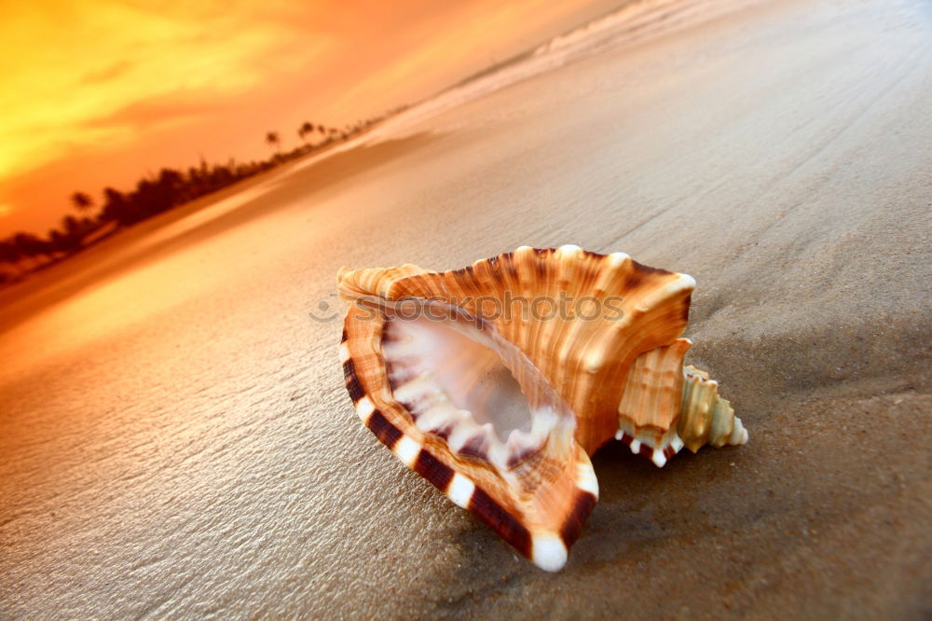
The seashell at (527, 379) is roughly 10.9 cm across.
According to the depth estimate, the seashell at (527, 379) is 21.6 cm from the camera.
